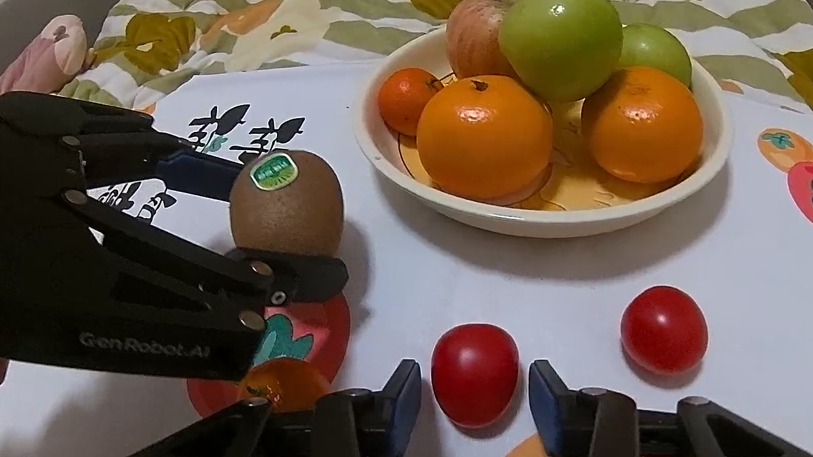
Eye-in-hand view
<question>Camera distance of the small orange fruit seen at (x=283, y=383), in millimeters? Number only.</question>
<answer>144</answer>
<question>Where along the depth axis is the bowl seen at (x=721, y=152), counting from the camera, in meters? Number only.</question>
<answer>0.187</answer>
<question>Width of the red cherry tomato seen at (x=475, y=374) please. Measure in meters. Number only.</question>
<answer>0.030</answer>
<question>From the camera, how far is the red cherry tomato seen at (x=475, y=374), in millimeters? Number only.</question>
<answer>149</answer>
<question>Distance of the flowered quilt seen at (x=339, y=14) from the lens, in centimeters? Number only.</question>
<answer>80.7</answer>
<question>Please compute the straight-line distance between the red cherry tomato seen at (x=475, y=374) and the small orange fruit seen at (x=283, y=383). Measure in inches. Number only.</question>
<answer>2.5</answer>
